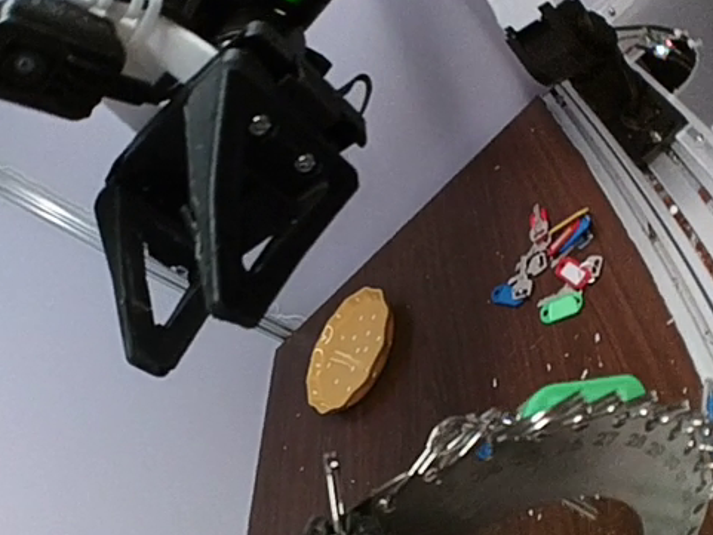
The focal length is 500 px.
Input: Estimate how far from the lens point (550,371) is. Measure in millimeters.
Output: ~410 mm
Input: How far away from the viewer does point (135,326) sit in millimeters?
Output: ~147 mm
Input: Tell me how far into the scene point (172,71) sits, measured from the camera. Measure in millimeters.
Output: ~168 mm
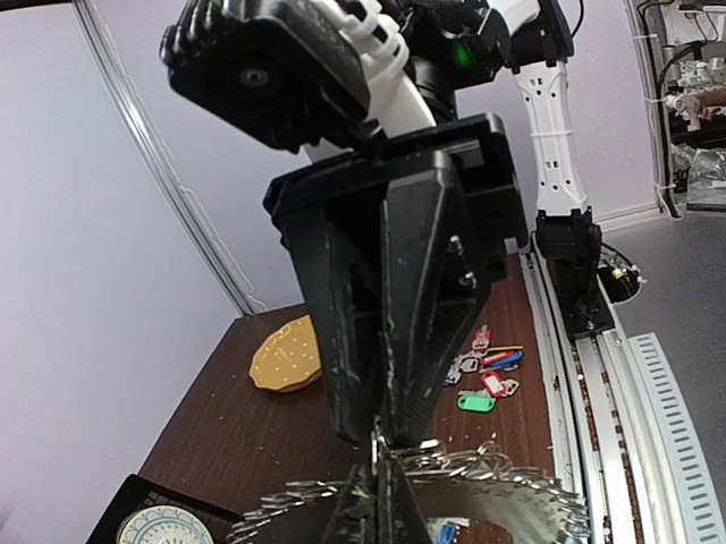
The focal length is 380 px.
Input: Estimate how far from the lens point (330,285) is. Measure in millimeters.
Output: ~119 mm
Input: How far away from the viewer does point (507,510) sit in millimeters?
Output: ~100 mm
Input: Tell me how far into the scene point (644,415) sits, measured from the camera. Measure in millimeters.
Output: ~327 mm
